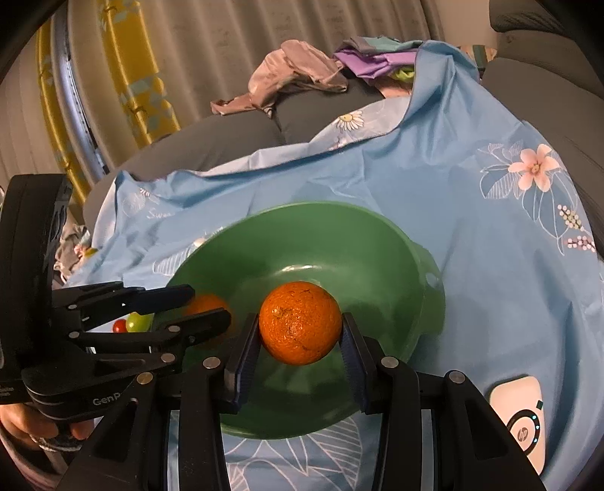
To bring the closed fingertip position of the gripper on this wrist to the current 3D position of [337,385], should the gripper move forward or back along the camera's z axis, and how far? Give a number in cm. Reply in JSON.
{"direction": "forward", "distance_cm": 2.6}

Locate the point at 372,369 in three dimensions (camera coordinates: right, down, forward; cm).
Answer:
(2.6, 4.0, 7.5)

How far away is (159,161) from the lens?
1.680ft

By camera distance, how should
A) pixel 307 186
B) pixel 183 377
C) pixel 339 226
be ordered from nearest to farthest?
1. pixel 183 377
2. pixel 339 226
3. pixel 307 186

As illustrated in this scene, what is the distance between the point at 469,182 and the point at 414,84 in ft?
0.75

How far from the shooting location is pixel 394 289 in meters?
0.17

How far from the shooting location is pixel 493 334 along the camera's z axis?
15.3 cm

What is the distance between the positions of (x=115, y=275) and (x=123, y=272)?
0.076 feet

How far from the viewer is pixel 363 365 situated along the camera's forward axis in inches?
3.06

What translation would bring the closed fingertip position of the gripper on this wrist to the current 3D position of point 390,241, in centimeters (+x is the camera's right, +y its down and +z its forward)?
(6.7, -5.0, 3.7)

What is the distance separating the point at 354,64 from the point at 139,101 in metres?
0.91

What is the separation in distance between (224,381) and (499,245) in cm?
33.2

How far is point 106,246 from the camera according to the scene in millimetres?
496

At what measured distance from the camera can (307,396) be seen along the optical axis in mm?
154

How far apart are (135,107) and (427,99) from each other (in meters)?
1.10

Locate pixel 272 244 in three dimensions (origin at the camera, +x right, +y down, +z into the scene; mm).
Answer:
(-31, -16, 249)

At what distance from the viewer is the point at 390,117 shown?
0.40 metres

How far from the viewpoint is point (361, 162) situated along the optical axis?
0.39m

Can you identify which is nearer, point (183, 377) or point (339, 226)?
point (183, 377)

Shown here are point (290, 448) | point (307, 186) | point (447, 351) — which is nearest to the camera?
point (290, 448)

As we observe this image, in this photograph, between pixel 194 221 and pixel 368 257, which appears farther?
pixel 194 221

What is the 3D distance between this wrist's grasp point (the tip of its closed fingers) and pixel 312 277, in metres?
0.12

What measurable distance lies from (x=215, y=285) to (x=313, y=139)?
37.8 cm

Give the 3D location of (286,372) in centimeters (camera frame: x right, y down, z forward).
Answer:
(-1.2, 9.4, 17.8)

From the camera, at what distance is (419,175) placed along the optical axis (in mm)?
384

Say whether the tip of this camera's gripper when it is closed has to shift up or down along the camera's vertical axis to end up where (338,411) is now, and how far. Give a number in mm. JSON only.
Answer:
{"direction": "down", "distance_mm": 31}
